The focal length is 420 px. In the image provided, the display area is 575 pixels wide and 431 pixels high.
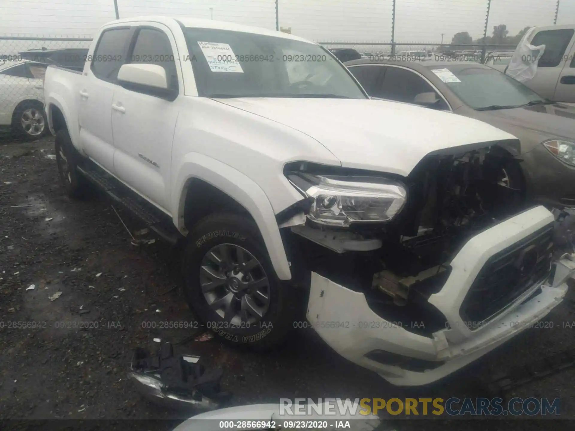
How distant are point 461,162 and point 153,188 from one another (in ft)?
6.61

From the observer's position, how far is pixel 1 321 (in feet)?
9.22

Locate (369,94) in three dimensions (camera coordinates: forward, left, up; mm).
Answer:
(5590, -1089, 1606)

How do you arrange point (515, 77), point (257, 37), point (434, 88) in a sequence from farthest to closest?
point (515, 77), point (434, 88), point (257, 37)

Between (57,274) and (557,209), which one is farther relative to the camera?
(57,274)

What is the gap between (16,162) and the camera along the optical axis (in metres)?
6.89

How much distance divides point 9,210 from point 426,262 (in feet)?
15.5

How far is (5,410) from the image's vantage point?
2.12m

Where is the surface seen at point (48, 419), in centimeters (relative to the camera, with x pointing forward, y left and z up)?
(207, 118, -101)

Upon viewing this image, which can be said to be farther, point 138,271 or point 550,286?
point 138,271

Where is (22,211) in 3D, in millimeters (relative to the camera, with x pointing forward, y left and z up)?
(4742, 2993, 46)

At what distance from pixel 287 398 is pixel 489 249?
4.19 feet

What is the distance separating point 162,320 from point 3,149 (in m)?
6.82

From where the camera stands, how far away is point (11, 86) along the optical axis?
7887mm

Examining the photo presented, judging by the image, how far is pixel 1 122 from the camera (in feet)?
26.2

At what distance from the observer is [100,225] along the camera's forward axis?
437 centimetres

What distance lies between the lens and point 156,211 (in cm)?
321

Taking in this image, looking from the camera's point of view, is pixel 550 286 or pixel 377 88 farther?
pixel 377 88

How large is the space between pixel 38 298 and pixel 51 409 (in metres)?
1.22

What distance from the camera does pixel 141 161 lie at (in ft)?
10.2

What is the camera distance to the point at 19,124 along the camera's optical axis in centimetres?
819

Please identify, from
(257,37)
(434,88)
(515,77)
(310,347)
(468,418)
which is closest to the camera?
(468,418)

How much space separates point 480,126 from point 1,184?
6018 mm
